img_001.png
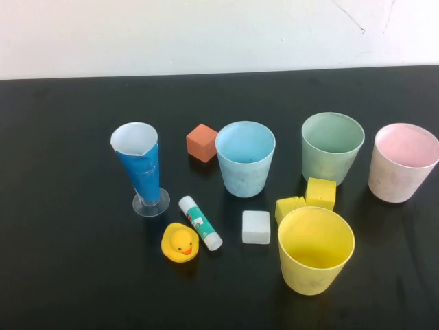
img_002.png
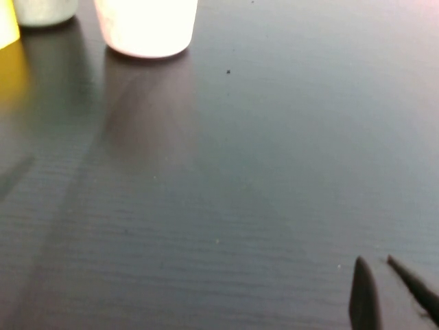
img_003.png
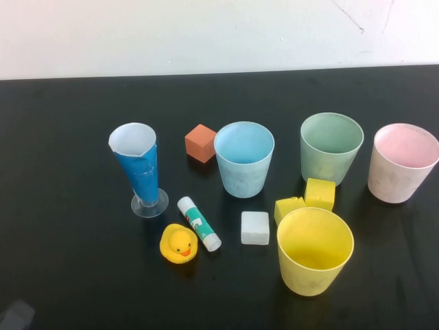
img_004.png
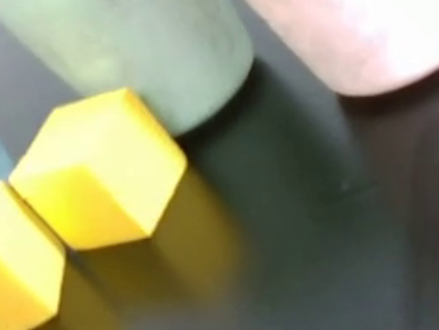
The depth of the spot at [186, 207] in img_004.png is 310 mm.
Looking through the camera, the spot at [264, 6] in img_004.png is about 281 mm away.
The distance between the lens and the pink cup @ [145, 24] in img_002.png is 241 mm.
